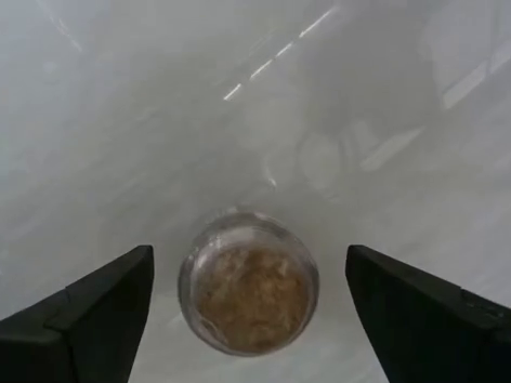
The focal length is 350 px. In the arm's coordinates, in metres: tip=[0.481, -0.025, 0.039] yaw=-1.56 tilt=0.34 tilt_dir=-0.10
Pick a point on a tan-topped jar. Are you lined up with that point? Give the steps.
Tan-topped jar: at (248, 284)
Going straight down, the gripper lands at: (251, 259)
Offset right in the picture: about -0.003 m
Offset up in the picture: about -0.004 m
Picture right, in the arm's axes = (cos(yaw), sin(yaw)) = (cos(-1.56), sin(-1.56)) = (0.011, -1.000)
Picture up, in the arm's axes = (-sin(yaw), cos(yaw)) = (1.000, 0.011)
Move = offset right * picture right + offset up * picture up = -0.003 * (0.011, -1.000) + (-0.004) * (1.000, 0.011) = (-0.004, 0.003) m
Target = tip + move = (0.481, -0.025) + (-0.004, 0.003) = (0.477, -0.022) m
Distance to move = sqrt((-0.004)^2 + 0.003^2) = 0.005 m
Lined up (within 0.02 m)? 0.005 < 0.02, so yes
